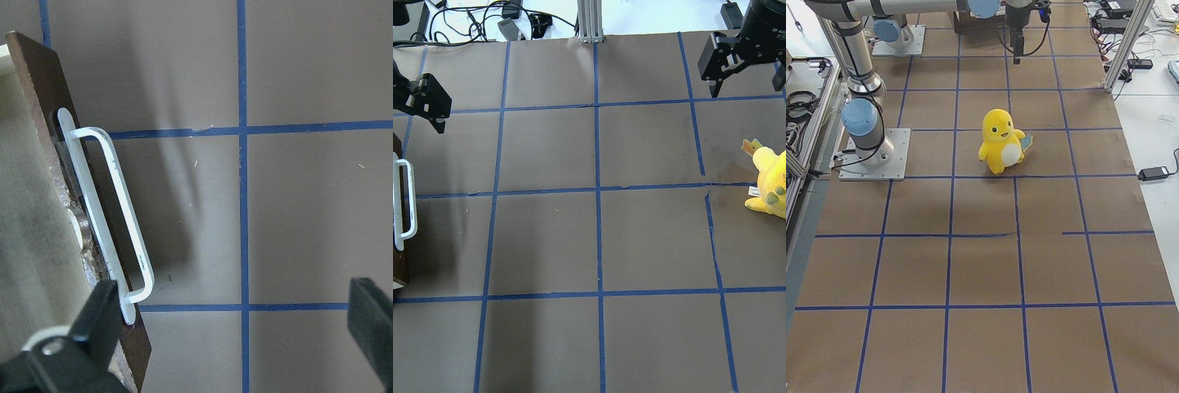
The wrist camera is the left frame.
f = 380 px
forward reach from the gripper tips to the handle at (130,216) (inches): 7.0
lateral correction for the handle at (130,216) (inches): left by 3.3
